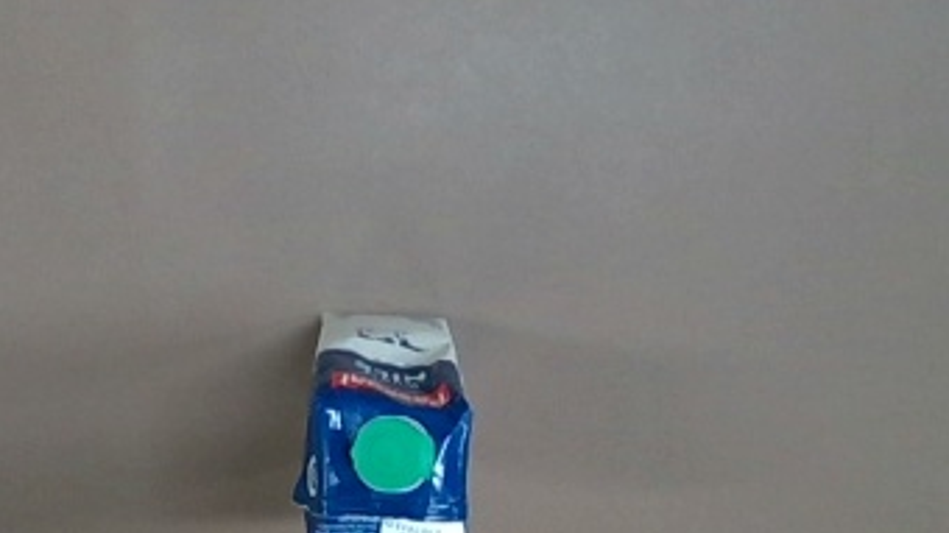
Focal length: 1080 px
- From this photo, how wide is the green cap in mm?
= 34
